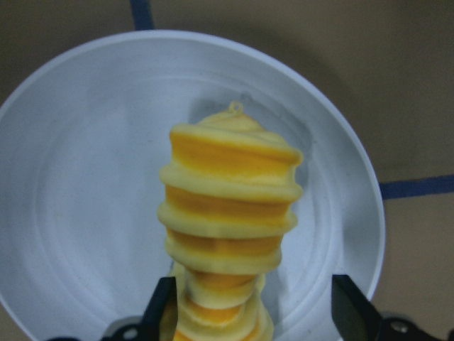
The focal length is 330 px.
Input: When you look at this picture and think about how far things are from the camera, which would you say is nearer, the point at 278,160 or the blue plate at 85,177?
Options: the point at 278,160 | the blue plate at 85,177
Output: the point at 278,160
Input: Please tell me whether the point at 212,56 or the point at 7,309 is farther from the camera.
Options: the point at 212,56 | the point at 7,309
Output: the point at 7,309
Input: how far apart the bread at 227,206 and the point at 82,72
Options: 9cm | 14cm
Output: 9cm
Input: So how far away from us is the point at 82,72 in this picture?
Options: 15cm | 7cm
Output: 15cm
